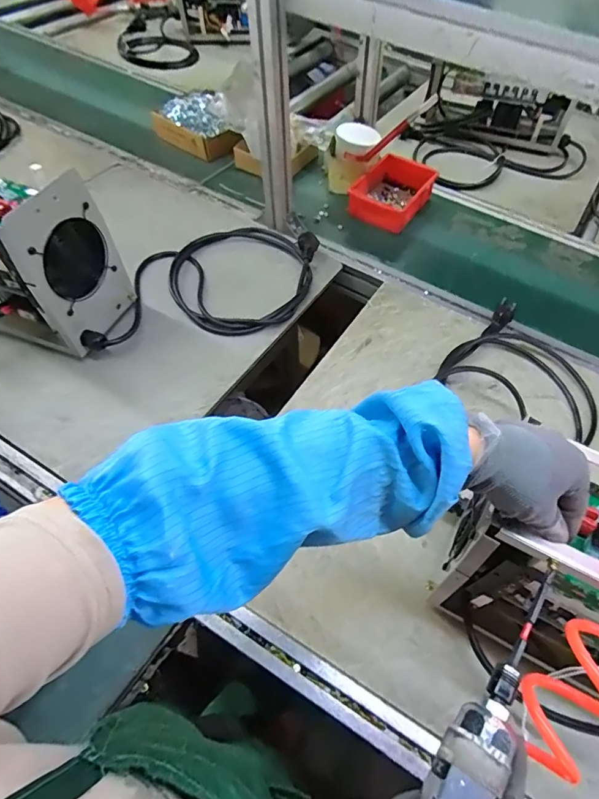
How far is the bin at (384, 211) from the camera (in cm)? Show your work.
Edges: (357, 178), (423, 206)
Physical size ≈ 15.8 cm
Size in pixels = sqrt((423 - 357)^2 + (206 - 178)^2) = 72 px
Focal length ≈ 430 px
Depth = focal length * physical size / size in pixels = 430 * 15.8 / 72 = 94.4 cm
